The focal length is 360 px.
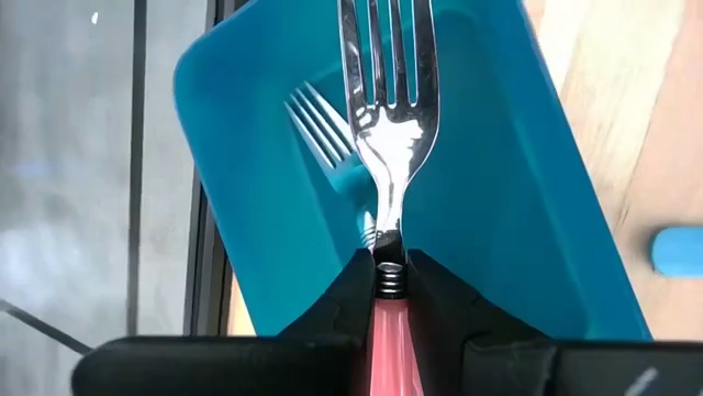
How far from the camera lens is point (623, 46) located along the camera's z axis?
0.453ft

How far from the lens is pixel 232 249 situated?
14.5cm

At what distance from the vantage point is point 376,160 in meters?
0.099

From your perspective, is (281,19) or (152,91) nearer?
(281,19)

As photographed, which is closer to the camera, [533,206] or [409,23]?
[409,23]

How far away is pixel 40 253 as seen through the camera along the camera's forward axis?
1851mm

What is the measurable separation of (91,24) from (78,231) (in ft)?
3.092

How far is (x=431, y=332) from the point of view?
79 mm

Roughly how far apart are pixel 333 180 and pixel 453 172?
0.201 feet

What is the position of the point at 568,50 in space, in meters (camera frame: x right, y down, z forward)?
(0.088, -0.062, 0.145)

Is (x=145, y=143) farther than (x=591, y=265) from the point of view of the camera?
Yes

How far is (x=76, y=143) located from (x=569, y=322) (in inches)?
80.27

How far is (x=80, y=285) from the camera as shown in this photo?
1.744 m

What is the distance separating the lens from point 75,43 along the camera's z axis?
5.076 feet

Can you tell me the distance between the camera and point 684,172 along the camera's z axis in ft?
0.443

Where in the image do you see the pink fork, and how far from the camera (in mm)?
(387,131), 97 mm

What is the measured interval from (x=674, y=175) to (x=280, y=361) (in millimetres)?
168

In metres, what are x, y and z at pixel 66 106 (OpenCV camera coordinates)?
(-1.330, -0.439, 1.620)
